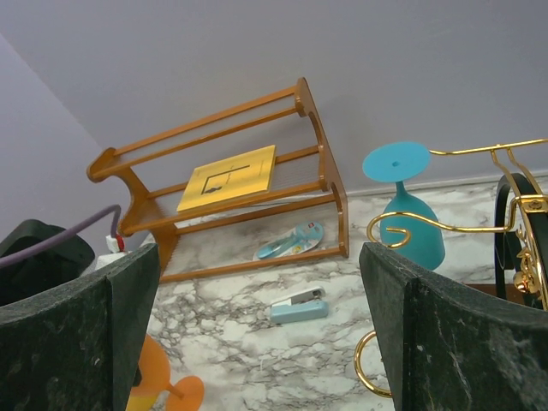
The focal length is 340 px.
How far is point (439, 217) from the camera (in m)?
0.64
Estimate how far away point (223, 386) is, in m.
0.56
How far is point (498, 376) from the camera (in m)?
0.06
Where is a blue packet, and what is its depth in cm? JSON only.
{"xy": [288, 242], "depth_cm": 73.3}
